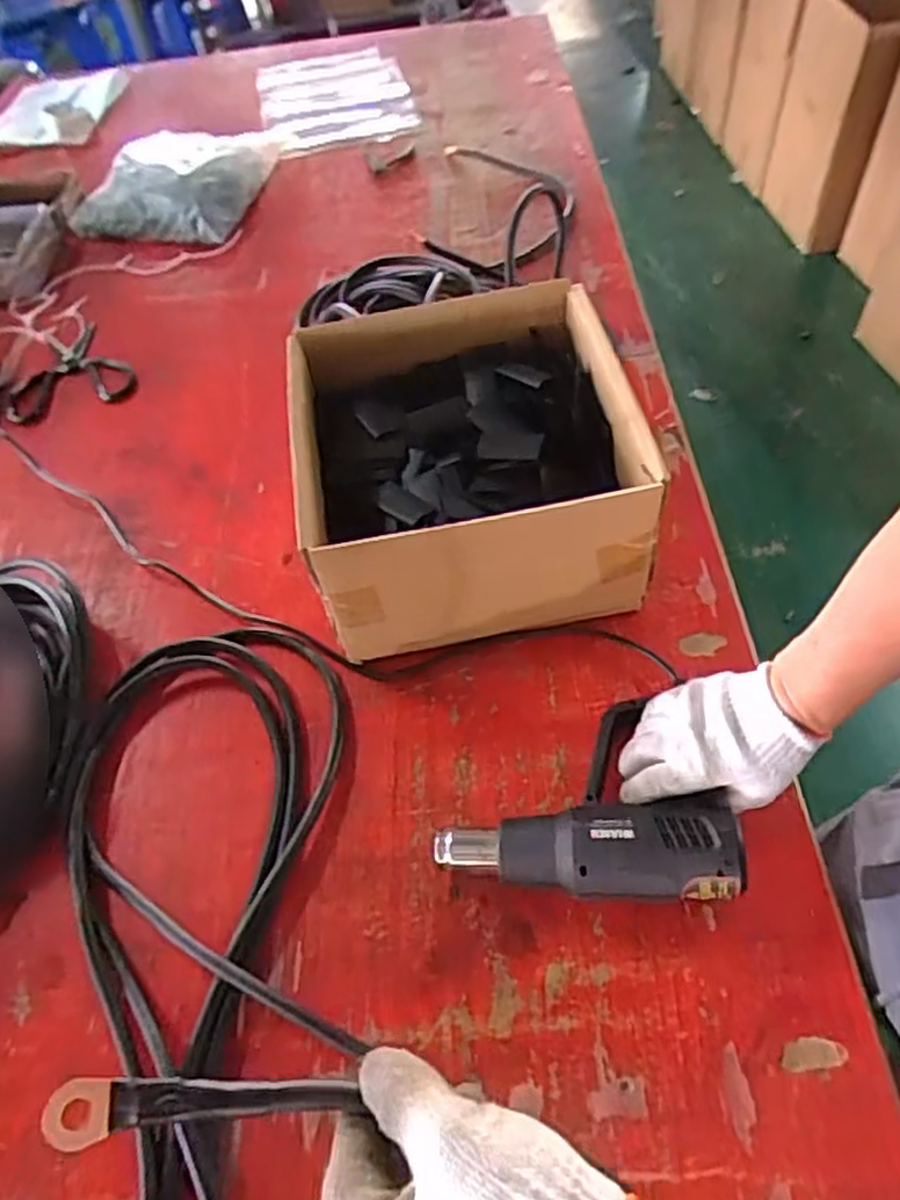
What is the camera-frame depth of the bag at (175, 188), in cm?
127.5
